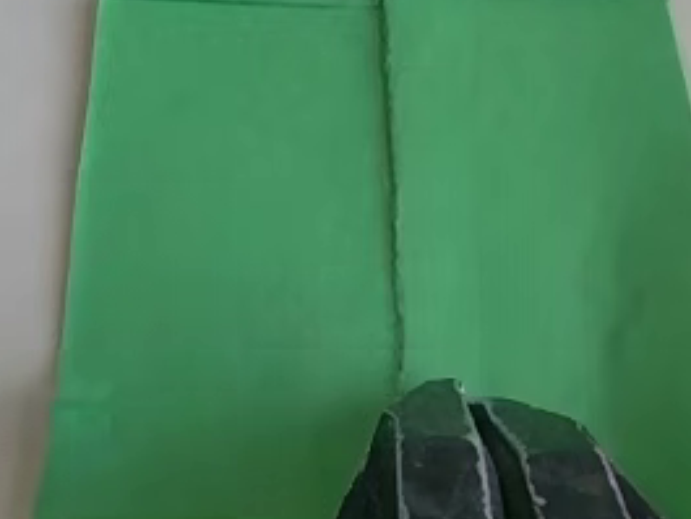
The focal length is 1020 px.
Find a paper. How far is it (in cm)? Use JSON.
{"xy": [379, 170], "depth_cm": 12.3}
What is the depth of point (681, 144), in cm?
12.2
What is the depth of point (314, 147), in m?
0.125
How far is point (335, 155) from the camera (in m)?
0.124
